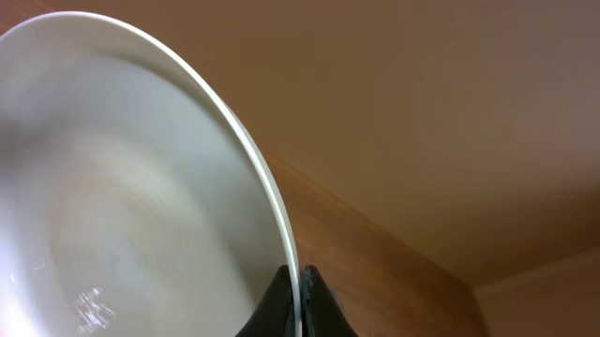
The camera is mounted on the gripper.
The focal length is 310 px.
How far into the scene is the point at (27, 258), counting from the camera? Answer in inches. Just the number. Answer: 5.6
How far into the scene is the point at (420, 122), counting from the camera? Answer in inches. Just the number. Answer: 22.0
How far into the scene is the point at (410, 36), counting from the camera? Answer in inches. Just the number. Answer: 18.0
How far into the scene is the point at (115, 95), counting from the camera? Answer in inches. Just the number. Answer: 4.8
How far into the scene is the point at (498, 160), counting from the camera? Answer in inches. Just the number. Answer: 23.8
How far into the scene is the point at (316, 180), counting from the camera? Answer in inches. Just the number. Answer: 26.7
